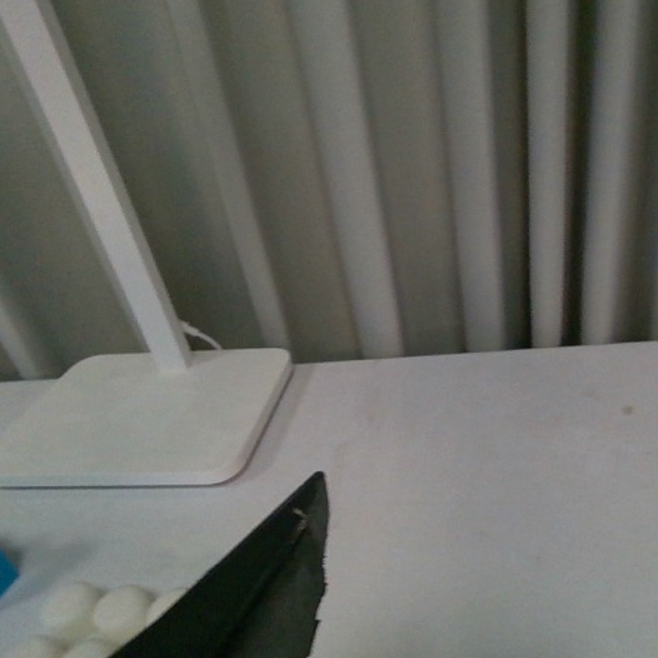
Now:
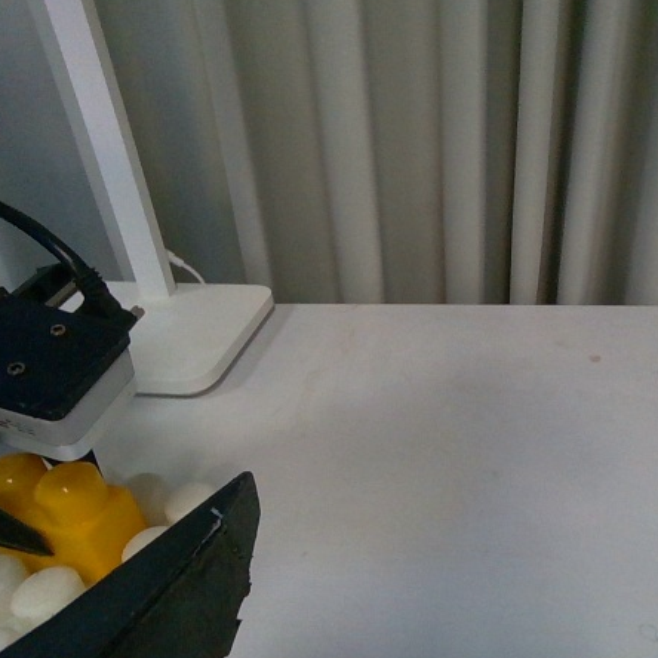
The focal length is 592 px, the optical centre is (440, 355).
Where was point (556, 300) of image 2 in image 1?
[581, 343]
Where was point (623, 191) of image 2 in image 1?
[642, 224]
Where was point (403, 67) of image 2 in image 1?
[406, 119]
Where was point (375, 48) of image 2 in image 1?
[376, 102]
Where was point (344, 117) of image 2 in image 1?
[350, 175]
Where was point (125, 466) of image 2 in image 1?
[161, 572]
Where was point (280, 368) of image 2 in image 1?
[307, 443]
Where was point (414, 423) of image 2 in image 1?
[449, 501]
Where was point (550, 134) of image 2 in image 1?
[563, 174]
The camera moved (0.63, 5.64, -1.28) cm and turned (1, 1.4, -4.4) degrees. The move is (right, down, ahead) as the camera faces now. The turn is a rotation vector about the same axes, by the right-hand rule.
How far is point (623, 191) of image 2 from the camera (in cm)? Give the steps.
In image 1: (642, 224)
Lens distortion: small
Without the rotation = (642, 224) rotated by (-1, -1.4, 4.4) degrees = (634, 251)
Parallax in y = 251 − 191 = 60 px
Pixels from centre = 251 − 355 = -104 px
Depth = (focal length × move down − pixels from centre × move ahead) ÷ parallax = (592 × 5.64 − (-104) × (-1.28)) ÷ 60 = (3338.88 − 133.12) ÷ 60 = 3205.76 ÷ 60 = 53.4 cm
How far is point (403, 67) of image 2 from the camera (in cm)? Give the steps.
In image 1: (406, 119)
Lens distortion: small
Without the rotation = (406, 119) rotated by (-1, -1.4, 4.4) degrees = (409, 128)
Parallax in y = 128 − 67 = 61 px
Pixels from centre = 128 − 355 = -227 px
Depth = (focal length × move down − pixels from centre × move ahead) ÷ parallax = (592 × 5.64 − (-227) × (-1.28)) ÷ 61 = (3338.88 − 290.56) ÷ 61 = 3048.32 ÷ 61 = 50.0 cm
